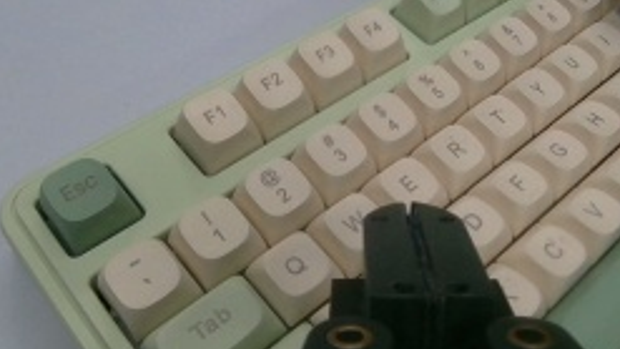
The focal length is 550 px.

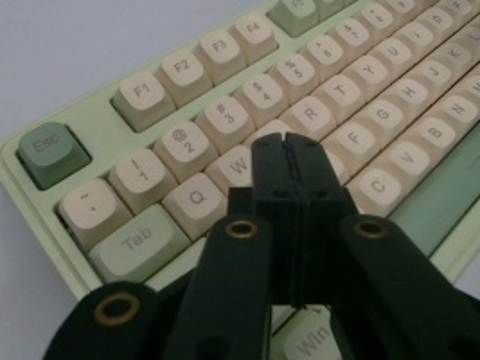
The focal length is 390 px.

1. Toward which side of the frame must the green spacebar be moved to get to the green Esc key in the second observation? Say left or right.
left
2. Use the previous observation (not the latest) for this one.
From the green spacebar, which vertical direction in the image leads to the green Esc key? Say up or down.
up
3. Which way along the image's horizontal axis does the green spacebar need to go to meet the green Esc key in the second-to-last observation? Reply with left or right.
left
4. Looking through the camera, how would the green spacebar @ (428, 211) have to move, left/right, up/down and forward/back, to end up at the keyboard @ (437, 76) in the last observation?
right 21mm, up 54mm, forward 35mm
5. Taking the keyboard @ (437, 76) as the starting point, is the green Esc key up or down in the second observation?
down
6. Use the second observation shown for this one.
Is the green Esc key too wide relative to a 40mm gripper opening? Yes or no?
no
